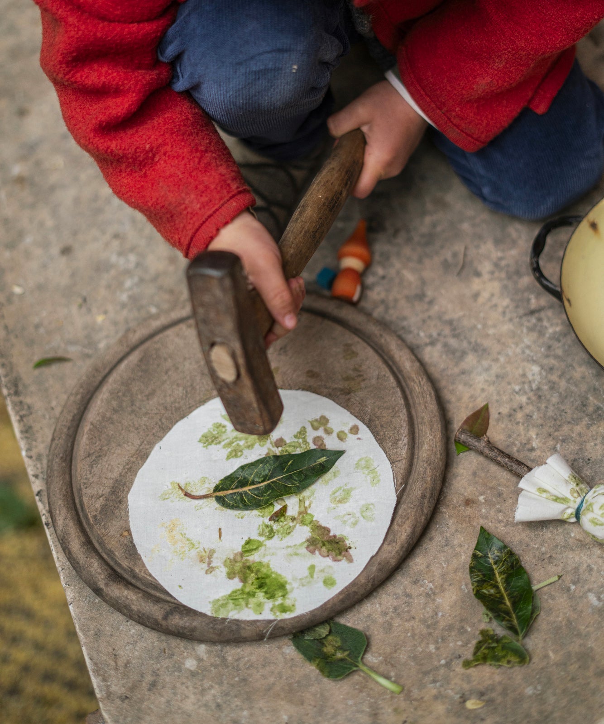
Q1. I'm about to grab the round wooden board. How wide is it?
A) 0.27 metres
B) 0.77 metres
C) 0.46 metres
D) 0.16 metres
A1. A) 0.27 metres

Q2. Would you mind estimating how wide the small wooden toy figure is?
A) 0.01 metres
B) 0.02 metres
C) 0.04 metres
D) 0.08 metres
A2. B) 0.02 metres

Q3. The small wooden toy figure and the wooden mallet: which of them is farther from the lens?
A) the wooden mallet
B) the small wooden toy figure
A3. B) the small wooden toy figure

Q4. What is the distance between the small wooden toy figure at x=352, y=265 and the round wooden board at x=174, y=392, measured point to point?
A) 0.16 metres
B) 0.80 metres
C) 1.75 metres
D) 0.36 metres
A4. A) 0.16 metres

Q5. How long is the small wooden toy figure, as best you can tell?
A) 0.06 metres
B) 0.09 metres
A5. A) 0.06 metres

